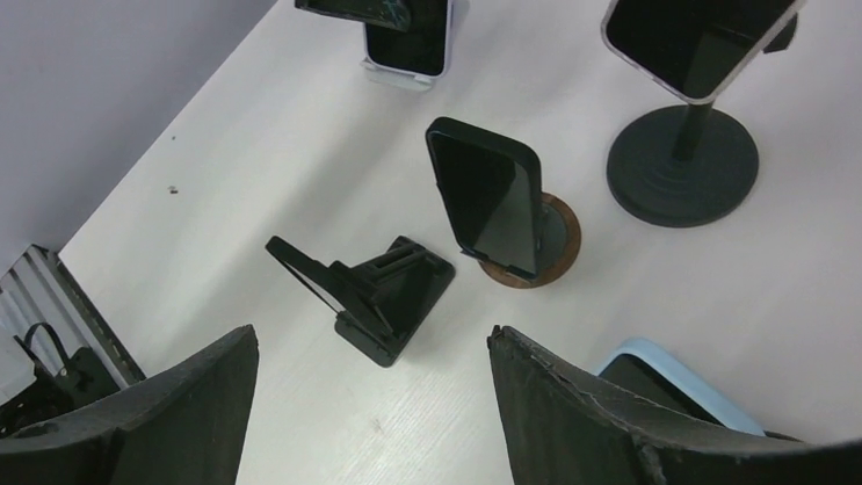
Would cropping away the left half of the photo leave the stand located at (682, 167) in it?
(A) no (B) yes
(B) yes
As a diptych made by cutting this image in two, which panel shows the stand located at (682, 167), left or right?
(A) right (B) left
(A) right
